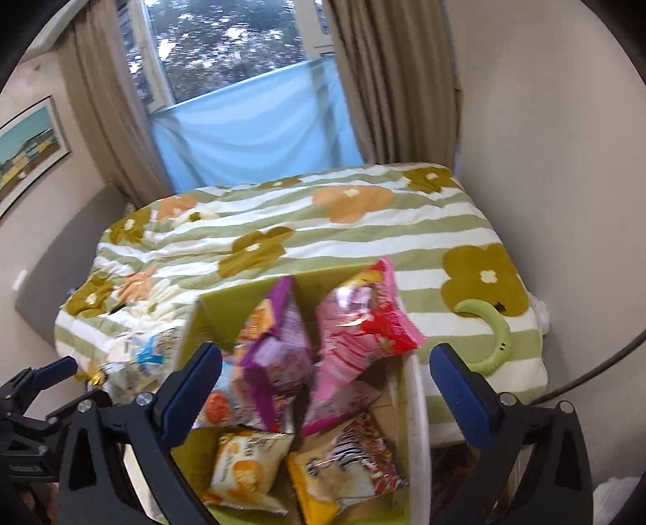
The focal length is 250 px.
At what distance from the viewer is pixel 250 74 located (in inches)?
38.96

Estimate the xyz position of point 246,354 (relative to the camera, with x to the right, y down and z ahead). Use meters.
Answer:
(-0.073, 0.075, 0.219)

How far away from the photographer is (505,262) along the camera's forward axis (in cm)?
57.2

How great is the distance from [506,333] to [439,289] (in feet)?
0.698

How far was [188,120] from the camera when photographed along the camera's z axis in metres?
1.128

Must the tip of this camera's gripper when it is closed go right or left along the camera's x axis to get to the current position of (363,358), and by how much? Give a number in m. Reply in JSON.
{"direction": "right", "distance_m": 0.033}

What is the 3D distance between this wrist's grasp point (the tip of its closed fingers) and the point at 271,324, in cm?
12.5

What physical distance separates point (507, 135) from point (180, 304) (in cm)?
129.9

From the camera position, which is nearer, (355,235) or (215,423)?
(215,423)

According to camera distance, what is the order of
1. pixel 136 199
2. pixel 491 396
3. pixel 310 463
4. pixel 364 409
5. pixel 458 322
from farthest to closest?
pixel 136 199 → pixel 458 322 → pixel 364 409 → pixel 310 463 → pixel 491 396

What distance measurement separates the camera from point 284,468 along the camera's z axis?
9.28 inches

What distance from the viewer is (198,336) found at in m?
0.289

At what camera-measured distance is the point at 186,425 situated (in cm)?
7.2

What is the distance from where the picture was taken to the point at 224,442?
237 mm

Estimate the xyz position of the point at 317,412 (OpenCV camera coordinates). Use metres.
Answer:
(-0.006, 0.154, 0.246)

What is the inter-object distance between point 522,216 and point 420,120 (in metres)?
0.718

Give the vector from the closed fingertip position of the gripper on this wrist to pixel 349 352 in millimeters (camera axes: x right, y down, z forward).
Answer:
(21, 29, 74)

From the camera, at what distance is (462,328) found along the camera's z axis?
50.3 centimetres

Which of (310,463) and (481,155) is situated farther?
(481,155)

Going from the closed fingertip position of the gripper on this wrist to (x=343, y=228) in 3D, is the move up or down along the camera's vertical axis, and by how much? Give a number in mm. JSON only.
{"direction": "up", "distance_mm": 194}

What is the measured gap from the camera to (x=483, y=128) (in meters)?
0.718

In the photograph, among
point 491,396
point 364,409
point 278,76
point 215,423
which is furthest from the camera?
point 278,76

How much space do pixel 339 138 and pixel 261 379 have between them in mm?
1375

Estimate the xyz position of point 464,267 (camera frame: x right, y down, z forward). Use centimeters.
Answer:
(38.9, -2.0, 60.1)

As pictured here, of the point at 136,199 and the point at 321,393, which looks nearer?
the point at 321,393

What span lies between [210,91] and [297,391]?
1563mm

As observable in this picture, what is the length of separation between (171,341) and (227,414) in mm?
200
